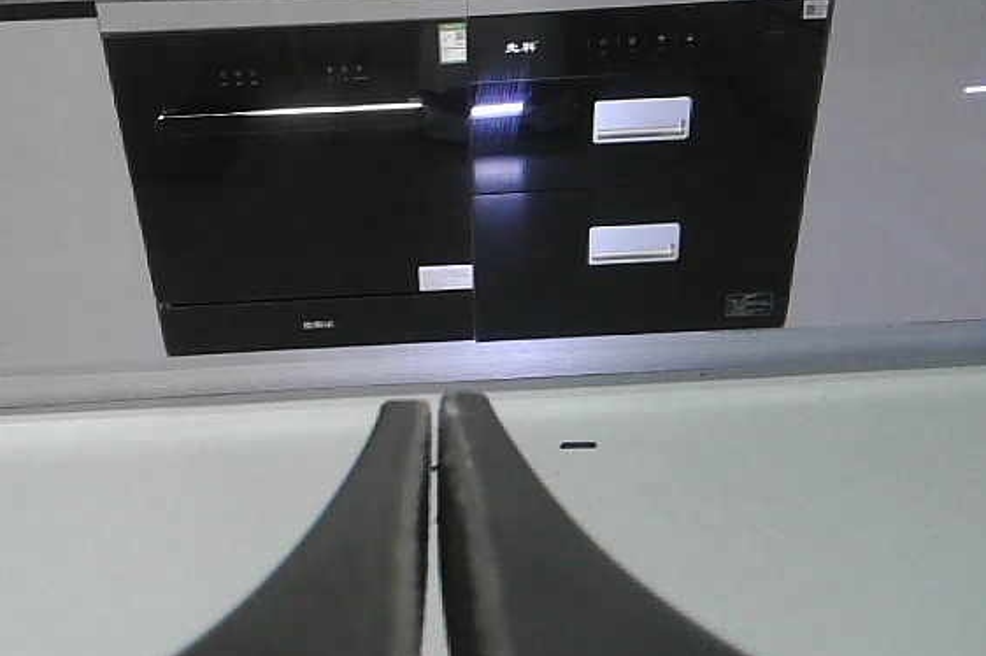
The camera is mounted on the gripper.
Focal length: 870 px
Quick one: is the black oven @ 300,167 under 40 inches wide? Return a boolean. true
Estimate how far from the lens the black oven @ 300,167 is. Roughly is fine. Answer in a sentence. The camera sees the black oven @ 300,167 at a depth of 149 centimetres.
